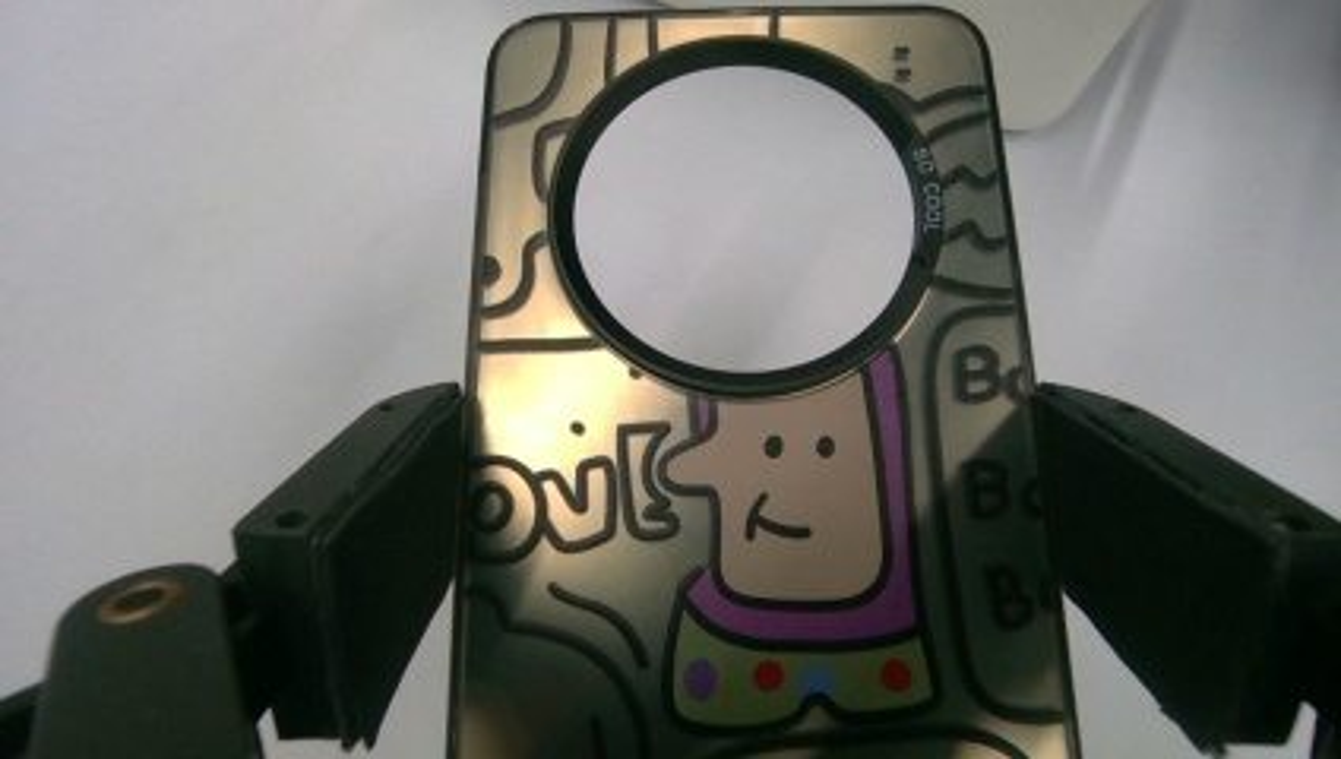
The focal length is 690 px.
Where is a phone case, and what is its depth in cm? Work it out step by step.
Location: (757, 586)
Edges: (469, 384), (1029, 384)
Size in pixels = 1029 - 469 = 560 px
Physical size ~ 7.1 cm
Depth = focal length * physical size / size in pixels = 690 * 7.1 / 560 = 8.7 cm
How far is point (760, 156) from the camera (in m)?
0.23
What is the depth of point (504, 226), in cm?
9.2
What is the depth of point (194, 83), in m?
0.25
